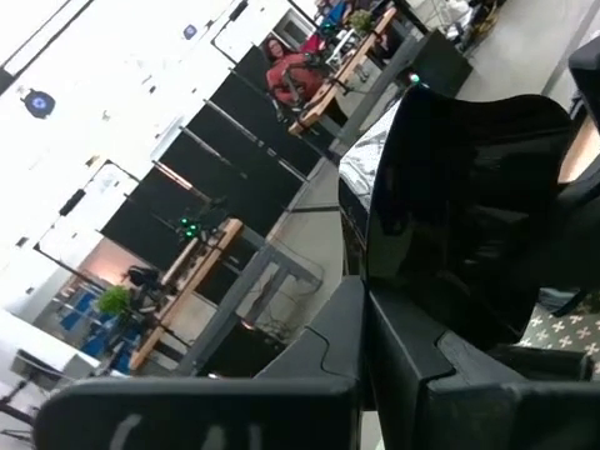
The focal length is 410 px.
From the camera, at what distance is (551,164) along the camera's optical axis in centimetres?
12.6

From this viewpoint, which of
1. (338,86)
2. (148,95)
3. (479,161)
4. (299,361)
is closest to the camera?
(299,361)

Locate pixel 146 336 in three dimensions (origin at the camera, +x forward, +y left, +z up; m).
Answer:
(2.932, 1.073, -0.790)

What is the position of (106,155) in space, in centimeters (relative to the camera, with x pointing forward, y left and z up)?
(421.4, 192.7, 69.6)

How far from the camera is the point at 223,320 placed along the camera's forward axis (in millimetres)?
2898

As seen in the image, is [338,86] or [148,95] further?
[148,95]

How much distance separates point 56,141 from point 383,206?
4.717 meters

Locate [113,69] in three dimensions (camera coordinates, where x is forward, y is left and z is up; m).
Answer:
(4.127, 1.829, 1.532)

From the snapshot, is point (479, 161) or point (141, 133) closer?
point (479, 161)

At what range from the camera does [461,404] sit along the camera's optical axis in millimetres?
46

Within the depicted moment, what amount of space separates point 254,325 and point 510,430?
295.4 cm

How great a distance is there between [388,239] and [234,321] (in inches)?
110.19

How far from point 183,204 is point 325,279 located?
6.936 feet

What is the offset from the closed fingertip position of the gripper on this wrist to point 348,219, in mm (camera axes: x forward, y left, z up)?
(10, 5, 22)

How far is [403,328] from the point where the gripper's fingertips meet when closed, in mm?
34

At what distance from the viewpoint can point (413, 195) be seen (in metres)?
0.117

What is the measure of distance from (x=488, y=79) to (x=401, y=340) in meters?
3.366

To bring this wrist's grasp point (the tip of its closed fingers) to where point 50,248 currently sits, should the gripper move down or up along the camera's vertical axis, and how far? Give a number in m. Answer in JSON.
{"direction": "down", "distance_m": 0.213}

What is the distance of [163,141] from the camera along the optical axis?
428.0 cm

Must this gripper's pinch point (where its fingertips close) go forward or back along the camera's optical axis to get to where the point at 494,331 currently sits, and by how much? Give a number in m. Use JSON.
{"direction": "forward", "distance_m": 0.026}

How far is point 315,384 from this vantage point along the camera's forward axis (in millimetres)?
36

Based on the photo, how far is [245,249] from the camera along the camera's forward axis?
3.078 metres

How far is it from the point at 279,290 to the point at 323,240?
572 millimetres

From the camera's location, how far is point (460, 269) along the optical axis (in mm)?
131

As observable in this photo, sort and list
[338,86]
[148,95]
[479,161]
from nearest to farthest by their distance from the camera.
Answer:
[479,161], [338,86], [148,95]

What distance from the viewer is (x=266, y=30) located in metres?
4.120

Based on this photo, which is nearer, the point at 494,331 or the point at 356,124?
the point at 494,331
